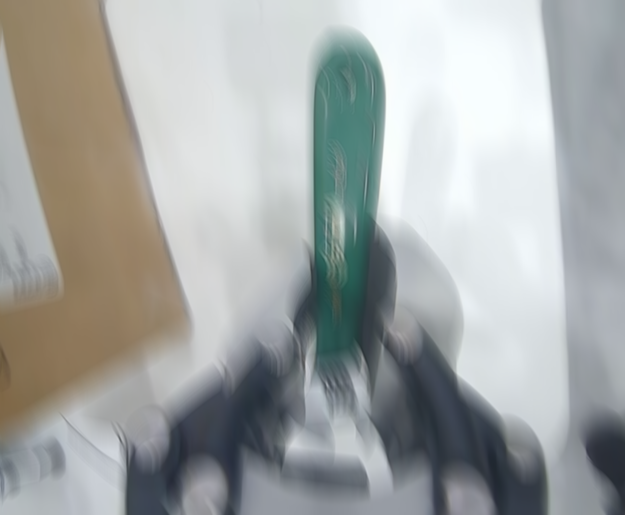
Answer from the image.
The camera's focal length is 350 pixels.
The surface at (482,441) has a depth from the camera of seven centimetres.
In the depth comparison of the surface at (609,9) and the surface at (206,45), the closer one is the surface at (206,45).
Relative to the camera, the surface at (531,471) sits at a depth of six centimetres.
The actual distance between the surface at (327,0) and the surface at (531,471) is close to twenty centimetres.
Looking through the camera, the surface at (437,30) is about fifteen centimetres away.
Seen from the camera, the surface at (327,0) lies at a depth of sixteen centimetres.
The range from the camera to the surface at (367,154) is eleven centimetres.
